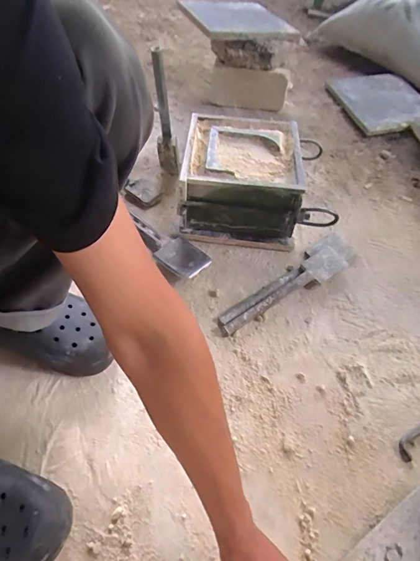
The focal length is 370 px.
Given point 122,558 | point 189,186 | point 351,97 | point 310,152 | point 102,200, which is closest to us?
point 102,200

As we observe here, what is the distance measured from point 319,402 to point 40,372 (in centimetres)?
44.2

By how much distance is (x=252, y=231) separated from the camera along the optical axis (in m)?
0.74

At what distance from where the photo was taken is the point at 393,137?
40.36 inches

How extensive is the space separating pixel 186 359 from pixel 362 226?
2.114 ft

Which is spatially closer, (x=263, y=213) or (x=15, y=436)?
(x=15, y=436)

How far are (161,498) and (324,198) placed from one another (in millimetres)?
671

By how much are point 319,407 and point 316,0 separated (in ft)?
4.50

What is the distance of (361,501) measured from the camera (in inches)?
20.37

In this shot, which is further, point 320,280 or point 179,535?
point 320,280

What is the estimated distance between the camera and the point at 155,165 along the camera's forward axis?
0.84 meters

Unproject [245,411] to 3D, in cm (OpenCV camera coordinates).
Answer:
(5.6, 20.4, 57.6)

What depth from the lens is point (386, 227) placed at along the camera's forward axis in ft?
2.67

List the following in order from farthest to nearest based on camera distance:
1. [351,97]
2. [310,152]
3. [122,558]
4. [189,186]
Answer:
[351,97] → [310,152] → [189,186] → [122,558]

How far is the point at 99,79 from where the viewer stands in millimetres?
255

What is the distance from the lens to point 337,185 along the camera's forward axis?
0.88 m

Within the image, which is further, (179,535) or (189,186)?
(189,186)

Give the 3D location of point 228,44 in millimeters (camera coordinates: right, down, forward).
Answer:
(43, -551, 864)

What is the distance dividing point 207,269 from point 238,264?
0.06 meters

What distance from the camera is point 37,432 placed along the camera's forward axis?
530 millimetres

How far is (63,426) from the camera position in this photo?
1.762 feet

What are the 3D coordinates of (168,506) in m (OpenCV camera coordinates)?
(-0.056, 0.304, 0.498)

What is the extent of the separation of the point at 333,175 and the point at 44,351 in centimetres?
75.0
